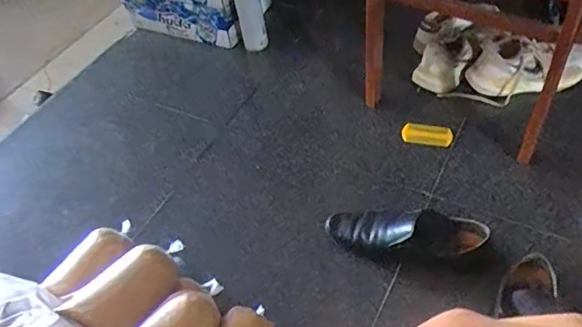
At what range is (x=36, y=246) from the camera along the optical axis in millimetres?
1144

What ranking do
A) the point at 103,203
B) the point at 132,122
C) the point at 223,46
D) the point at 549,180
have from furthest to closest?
the point at 223,46 > the point at 132,122 > the point at 103,203 > the point at 549,180

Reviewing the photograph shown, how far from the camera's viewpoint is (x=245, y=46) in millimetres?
1514

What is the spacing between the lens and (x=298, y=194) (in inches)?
43.21

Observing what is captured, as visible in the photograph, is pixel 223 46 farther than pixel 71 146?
Yes

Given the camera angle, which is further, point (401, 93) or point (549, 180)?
point (401, 93)

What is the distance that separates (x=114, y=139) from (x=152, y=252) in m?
0.476

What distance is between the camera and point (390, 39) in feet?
3.898

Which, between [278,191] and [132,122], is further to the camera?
[132,122]

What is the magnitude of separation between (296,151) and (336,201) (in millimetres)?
164

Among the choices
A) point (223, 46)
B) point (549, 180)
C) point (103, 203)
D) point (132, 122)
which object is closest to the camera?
point (549, 180)

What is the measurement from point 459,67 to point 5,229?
1080 mm

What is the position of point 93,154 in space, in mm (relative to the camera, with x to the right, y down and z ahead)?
(-447, -21, 1206)

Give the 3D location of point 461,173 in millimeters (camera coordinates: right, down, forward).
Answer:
(362, 22, 1096)

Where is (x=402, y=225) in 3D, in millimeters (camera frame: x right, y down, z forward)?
(198, 110, 919)

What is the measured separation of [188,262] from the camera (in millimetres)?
999

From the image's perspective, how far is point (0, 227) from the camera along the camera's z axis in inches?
45.09

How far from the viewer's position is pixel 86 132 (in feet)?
4.150

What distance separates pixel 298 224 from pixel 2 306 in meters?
0.517

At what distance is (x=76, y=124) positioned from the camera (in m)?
1.276

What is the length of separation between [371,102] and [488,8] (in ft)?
1.613

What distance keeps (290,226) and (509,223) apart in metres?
0.425

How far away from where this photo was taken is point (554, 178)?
101.6 cm
